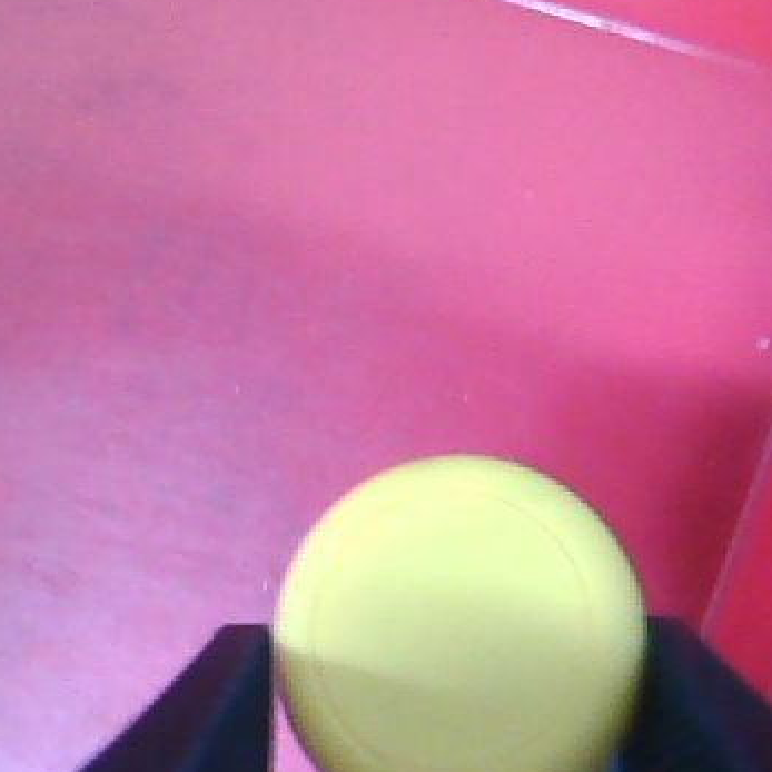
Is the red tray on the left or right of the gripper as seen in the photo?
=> Left
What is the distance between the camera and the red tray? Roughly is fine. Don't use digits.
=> Twenty-two centimetres
